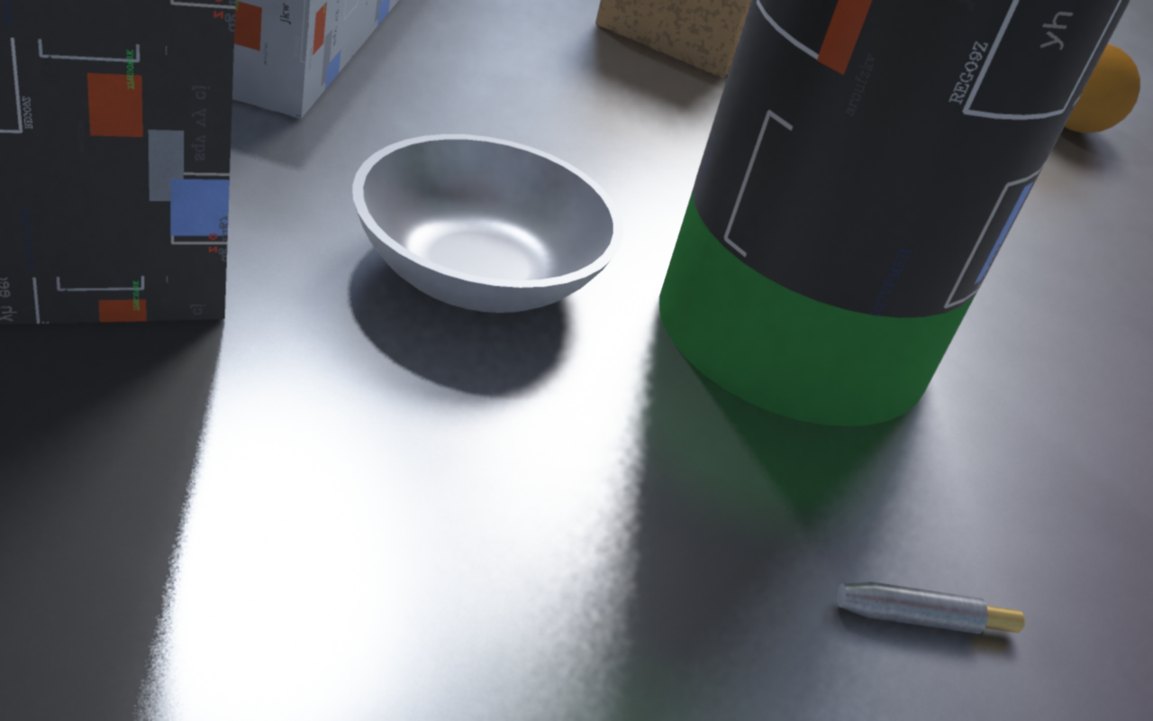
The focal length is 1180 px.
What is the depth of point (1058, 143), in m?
0.532
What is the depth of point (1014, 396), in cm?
37.1
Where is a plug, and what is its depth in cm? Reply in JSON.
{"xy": [927, 607], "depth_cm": 28.2}
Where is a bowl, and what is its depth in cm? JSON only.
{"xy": [485, 221], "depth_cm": 37.5}
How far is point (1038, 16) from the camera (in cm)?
26.3
